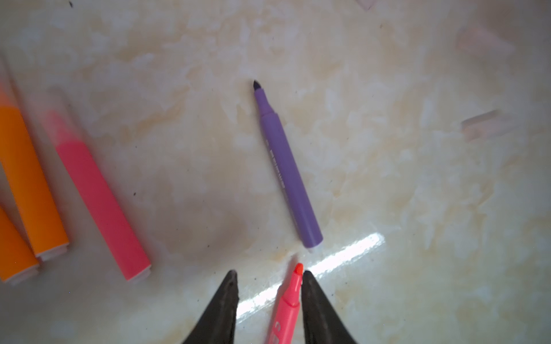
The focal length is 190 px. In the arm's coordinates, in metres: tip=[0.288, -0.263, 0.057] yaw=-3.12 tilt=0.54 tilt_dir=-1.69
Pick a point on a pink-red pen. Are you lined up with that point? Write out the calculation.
Pink-red pen: pixel (290, 300)
Spot straight below the gripper: (260, 248)
Offset right in the picture ≈ 0.021 m
Offset up in the picture ≈ -0.032 m
Picture right, in the arm's axes = (cos(yaw), sin(yaw)) = (cos(-3.12), sin(-3.12)) = (-1.000, -0.022)
Picture up, in the arm's axes = (-sin(yaw), cos(yaw)) = (0.022, -1.000)
Move = offset right × picture right + offset up × picture up = 0.021 × (-1.000, -0.022) + (-0.032) × (0.022, -1.000) = (-0.022, 0.032) m
Goal = tip + move = (0.288, -0.263) + (-0.022, 0.032) = (0.266, -0.231) m
Distance to move = √((-0.022)² + 0.032²) = 0.039 m
Lined up (within 0.02 m)? 0.039 ≥ 0.02, so no
